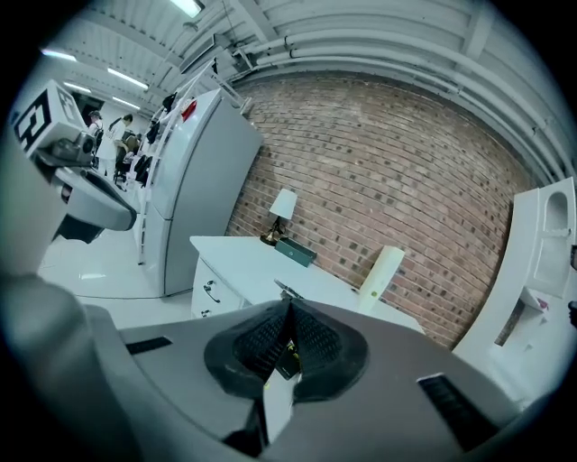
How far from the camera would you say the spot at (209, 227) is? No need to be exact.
1009 mm
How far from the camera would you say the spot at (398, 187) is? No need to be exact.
710 mm
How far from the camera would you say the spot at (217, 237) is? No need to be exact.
667 mm
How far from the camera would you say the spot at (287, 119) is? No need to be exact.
1051 mm
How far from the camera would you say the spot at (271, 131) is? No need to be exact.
1113 mm
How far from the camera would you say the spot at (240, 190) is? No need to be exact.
1217 mm
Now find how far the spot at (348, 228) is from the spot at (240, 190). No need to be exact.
995 mm
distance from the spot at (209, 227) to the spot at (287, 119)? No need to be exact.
1179 mm
